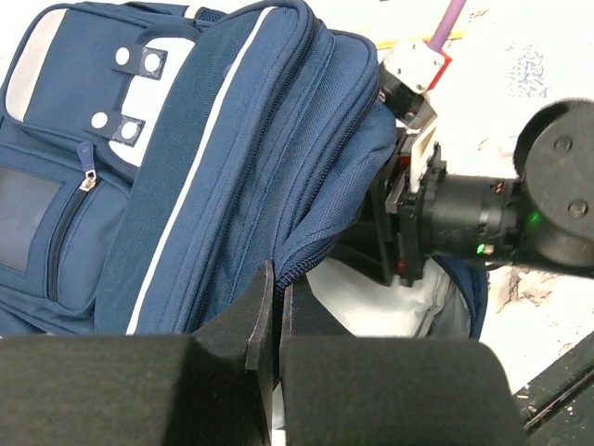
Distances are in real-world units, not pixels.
point-to-point distance the point at (357, 287)–the point at (533, 242) ... 19.2 cm
distance from camera to the point at (151, 18) ... 31.9 cm
foreground pick, the point at (82, 168) vs the point at (357, 287) ... The point at (82, 168)
farther from viewpoint the point at (467, 156) vs the point at (225, 183) ... The point at (467, 156)
viewer distance to the point at (497, 18) ... 41.8 cm
Euclidean the point at (497, 18)–the point at (467, 156) ... 18.0 cm
